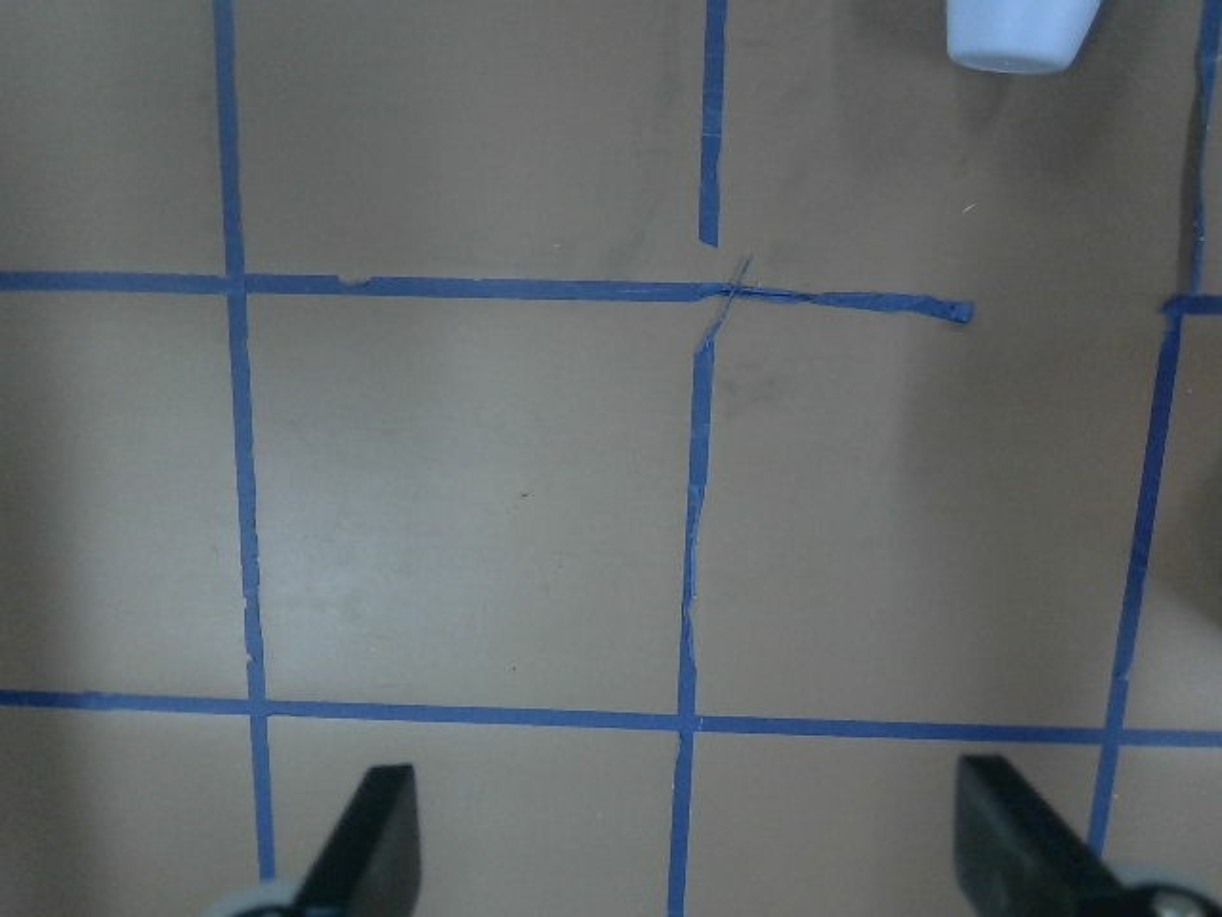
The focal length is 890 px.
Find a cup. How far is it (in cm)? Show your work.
Pixel: (1022, 27)
Opposite edges: (948, 37), (1087, 37)
Span in pixels = 1087 − 948 = 139 px
Actual span ≈ 5.8 cm
Depth = focal length × actual span ÷ span in pixels = 890 × 5.8 ÷ 139 = 37.1 cm
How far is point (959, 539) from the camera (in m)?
0.48
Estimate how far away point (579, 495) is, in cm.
48.3
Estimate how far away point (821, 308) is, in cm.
45.9
